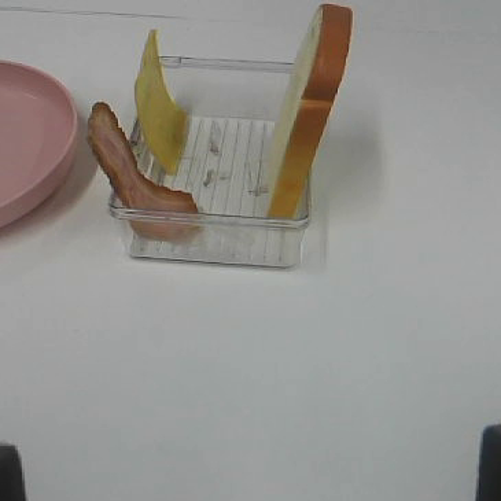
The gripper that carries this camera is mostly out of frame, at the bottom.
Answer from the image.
Query: Move the end effector until it points at the white bread slice at pixel (319, 67) — how far in each direction, sideways and vertical (mm)?
Result: right 54; up 57
Query: Would moving the gripper 460 mm in its pointing direction leave it still before the white bread slice at pixel (319, 67)?
Result: No.
